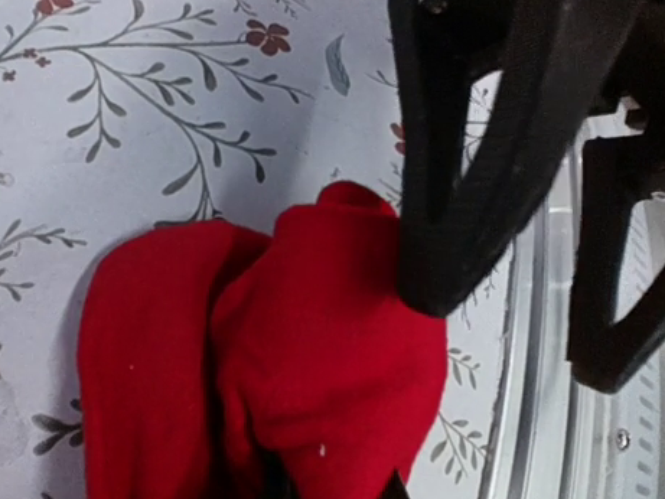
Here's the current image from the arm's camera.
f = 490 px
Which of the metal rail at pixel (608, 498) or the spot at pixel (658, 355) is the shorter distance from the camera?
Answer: the metal rail at pixel (608, 498)
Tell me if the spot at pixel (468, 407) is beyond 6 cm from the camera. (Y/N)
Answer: Y
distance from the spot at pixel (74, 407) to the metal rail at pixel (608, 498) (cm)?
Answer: ~19.5 cm
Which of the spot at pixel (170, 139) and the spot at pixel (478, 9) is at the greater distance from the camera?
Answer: the spot at pixel (170, 139)
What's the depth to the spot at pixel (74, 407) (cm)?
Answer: ~8.8 cm
